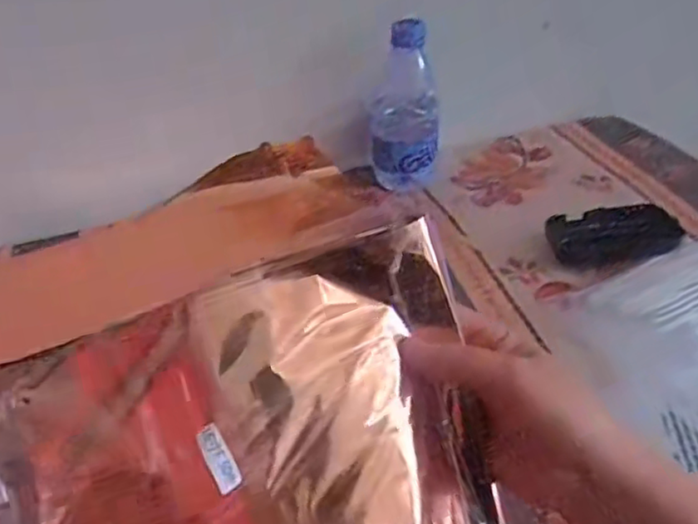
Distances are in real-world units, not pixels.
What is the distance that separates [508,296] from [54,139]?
549 millimetres

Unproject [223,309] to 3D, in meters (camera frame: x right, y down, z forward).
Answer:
(-0.058, 0.022, 0.299)

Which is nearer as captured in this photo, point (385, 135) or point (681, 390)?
point (681, 390)

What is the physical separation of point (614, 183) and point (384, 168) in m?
0.22

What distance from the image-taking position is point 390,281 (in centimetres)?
31.8

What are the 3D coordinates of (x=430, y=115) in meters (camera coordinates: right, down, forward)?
(0.076, -0.137, 0.606)

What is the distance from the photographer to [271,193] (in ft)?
2.11

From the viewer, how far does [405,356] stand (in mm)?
318

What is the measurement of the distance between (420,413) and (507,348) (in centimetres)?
5.4

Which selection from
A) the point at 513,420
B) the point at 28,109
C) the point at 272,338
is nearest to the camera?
the point at 272,338

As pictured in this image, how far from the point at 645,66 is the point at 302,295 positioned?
0.52 meters

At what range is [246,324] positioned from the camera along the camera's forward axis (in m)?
0.30

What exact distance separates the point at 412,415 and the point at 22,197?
0.59 metres

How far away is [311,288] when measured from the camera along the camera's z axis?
30.8 centimetres

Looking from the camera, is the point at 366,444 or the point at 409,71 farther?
the point at 409,71

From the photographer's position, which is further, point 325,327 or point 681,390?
point 681,390

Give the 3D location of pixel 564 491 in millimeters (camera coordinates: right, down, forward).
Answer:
(120, 127, 359)

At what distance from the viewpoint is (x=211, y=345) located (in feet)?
0.98

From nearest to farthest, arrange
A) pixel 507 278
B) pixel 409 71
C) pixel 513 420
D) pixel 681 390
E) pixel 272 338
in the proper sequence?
pixel 272 338 → pixel 513 420 → pixel 681 390 → pixel 507 278 → pixel 409 71

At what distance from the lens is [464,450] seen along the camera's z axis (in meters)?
0.33

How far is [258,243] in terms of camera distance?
64.0 cm

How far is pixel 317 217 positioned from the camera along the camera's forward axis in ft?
2.15

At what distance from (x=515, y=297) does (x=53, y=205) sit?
1.745 ft
